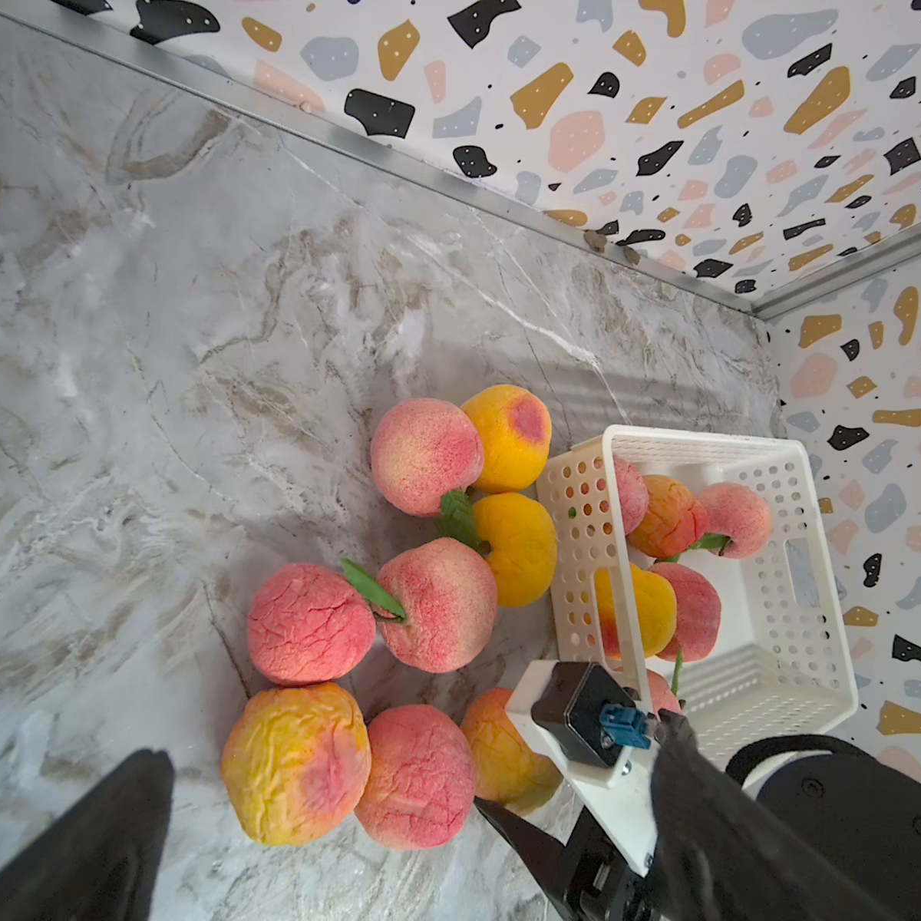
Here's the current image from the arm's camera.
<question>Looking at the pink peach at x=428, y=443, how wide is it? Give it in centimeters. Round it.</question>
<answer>7 cm</answer>
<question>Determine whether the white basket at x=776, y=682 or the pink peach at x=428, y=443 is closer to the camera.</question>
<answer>the pink peach</answer>
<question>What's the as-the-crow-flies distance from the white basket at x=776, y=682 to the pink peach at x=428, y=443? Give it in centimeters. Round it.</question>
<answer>55 cm</answer>
